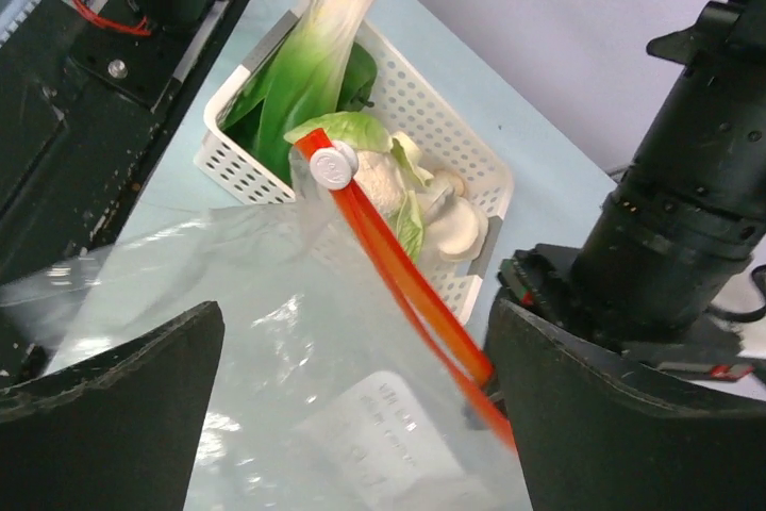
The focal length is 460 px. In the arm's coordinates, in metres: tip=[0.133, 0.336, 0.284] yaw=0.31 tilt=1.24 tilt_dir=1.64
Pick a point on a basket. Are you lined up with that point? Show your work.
Basket: pixel (411, 109)
Where the gripper would land if lowered vertically: (167, 355)
Error right in the image ≈ 0.212 m
Error up in the image ≈ 0.269 m
Image right, in the arm's axes = (cos(yaw), sin(yaw)) = (cos(0.31), sin(0.31)) = (0.952, 0.305)
Image up, in the arm's axes = (-sin(yaw), cos(yaw)) = (-0.305, 0.952)
Move = error right × image right + error up × image up = 0.212 × (0.952, 0.305) + 0.269 × (-0.305, 0.952) = (0.120, 0.321) m
New position = tip + move = (0.133, 0.336) + (0.120, 0.321) = (0.253, 0.657) m
Distance to move = √(0.120² + 0.321²) = 0.343 m
Lined up (within 0.02 m)? 0.343 ≥ 0.02, so no
